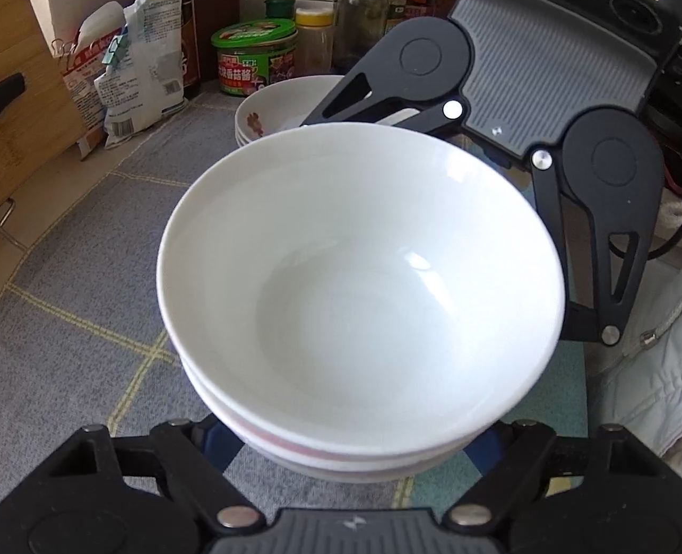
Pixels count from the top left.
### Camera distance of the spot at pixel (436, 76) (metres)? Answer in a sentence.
The z-distance from the camera to the spot at pixel (436, 76) is 0.141m.

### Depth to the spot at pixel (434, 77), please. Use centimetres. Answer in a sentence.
In camera coordinates, the spot at pixel (434, 77) has a depth of 14.2cm.

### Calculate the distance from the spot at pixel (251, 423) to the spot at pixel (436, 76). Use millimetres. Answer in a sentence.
Going straight from the spot at pixel (251, 423) to the spot at pixel (436, 76) covers 141mm.

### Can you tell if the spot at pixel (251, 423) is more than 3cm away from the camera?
yes

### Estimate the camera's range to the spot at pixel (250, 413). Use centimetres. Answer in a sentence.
From where the picture was taken, the spot at pixel (250, 413) is about 7.6cm away.

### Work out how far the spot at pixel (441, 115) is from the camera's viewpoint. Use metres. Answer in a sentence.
Looking through the camera, the spot at pixel (441, 115) is about 0.143m away.

